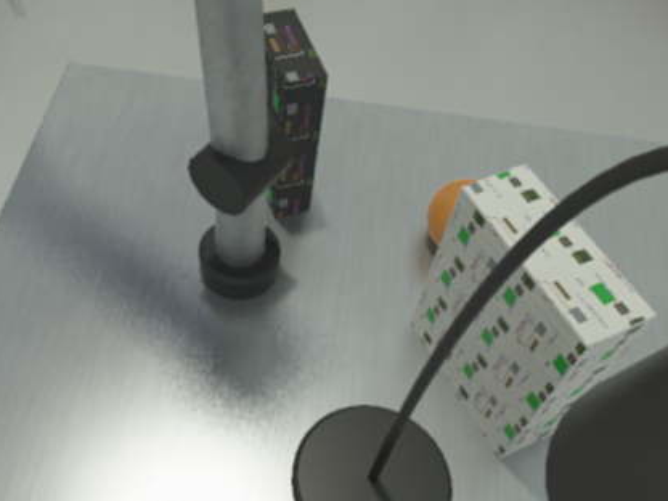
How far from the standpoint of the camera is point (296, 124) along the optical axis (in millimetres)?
699

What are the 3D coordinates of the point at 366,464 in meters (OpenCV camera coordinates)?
(0.025, 0.177, 0.644)

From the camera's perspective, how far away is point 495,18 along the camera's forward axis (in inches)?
94.96

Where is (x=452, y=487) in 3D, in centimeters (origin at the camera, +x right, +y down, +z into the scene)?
(9.4, 19.4, 64.7)

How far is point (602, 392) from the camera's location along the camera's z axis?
31.2 centimetres

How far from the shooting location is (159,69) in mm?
2139

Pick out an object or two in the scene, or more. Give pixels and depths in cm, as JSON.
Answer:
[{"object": "box", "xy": [530, 317], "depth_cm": 56.5}]

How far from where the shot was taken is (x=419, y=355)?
0.730 m

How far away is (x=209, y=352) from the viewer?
2.316 ft

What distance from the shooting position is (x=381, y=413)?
0.672 meters

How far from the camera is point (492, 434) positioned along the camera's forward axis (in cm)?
67.6
